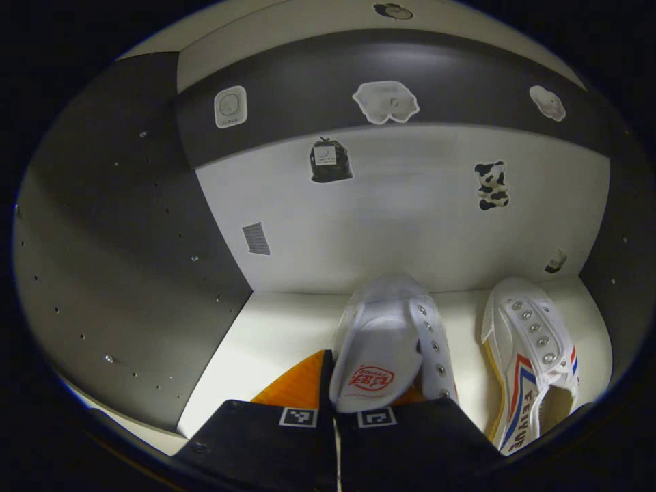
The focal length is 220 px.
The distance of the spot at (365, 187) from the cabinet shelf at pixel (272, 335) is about 21.3 centimetres.
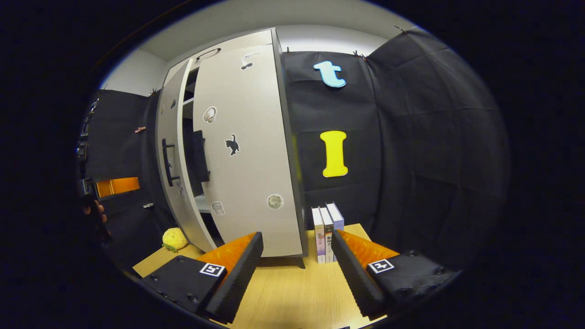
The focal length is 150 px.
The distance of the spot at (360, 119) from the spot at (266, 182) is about 77.4 centimetres.
